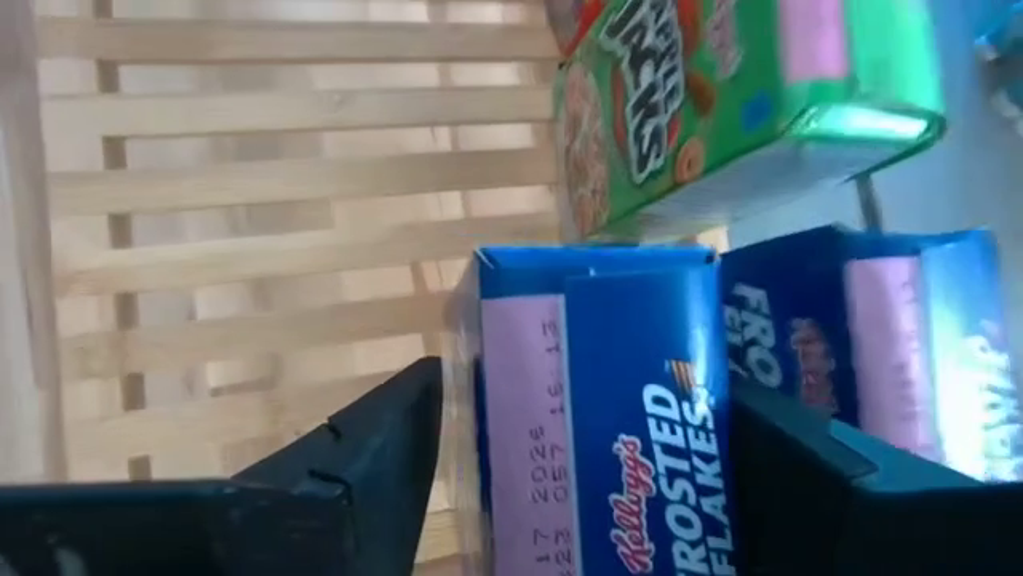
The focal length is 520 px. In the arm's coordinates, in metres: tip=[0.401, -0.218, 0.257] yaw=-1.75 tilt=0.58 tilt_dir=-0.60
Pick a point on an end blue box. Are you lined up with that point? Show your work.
End blue box: pixel (600, 432)
Where the gripper would land: (569, 375)
Error right in the picture ≈ -0.006 m (measured in the arm's xy plane; from this camera angle, the point appears right of the landing spot)
Error up in the picture ≈ -0.008 m
Picture right, in the arm's axes = (cos(yaw), sin(yaw)) = (cos(-1.75), sin(-1.75)) = (-0.178, -0.984)
Picture up, in the arm's axes = (-sin(yaw), cos(yaw)) = (0.984, -0.178)
Move = error right · picture right + error up · picture up = -0.006 · (-0.178, -0.984) + (-0.008) · (0.984, -0.178) = (-0.007, 0.007) m
New position = tip + move = (0.401, -0.218) + (-0.007, 0.007) = (0.394, -0.211) m
Length of the move = √((-0.007)² + 0.007²) = 0.010 m
Lined up (within 0.02 m)? 0.010 < 0.02, so yes
